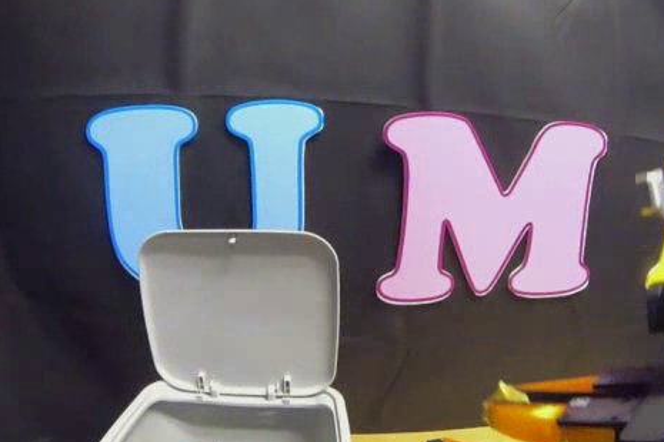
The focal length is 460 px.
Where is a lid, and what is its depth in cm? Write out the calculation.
Pixel: (236, 284)
Edge pixels: (144, 312), (339, 312)
Size in the image = 339 - 144 = 195 px
True size: about 20.1 cm
Distance from the camera = focal length * true size / size in the image = 460 * 20.1 / 195 = 47.4 cm
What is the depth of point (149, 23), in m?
0.563
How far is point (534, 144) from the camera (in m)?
0.608
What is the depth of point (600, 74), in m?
0.595
